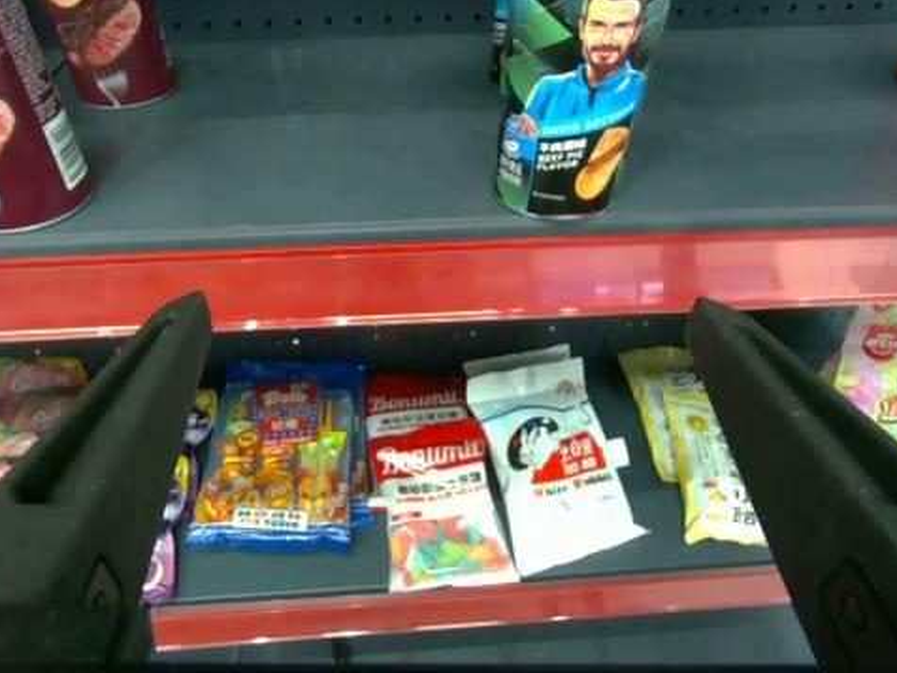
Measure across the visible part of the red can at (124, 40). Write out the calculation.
Physical span: about 6.1 cm
Edge pixels: (66, 57), (161, 31)
Span in pixels = sqrt((161 - 66)^2 + (57 - 31)^2) = 98 px
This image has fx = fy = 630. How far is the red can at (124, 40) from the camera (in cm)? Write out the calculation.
Depth = focal length * physical span / span in pixels = 630 * 6.1 / 98 = 39.2 cm
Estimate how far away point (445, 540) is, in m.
0.60
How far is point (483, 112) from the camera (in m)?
0.41
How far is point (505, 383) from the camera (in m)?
0.69
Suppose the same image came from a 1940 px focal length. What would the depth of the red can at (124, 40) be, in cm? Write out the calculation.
Depth = focal length * physical span / span in pixels = 1940 * 6.1 / 98 = 120.8 cm
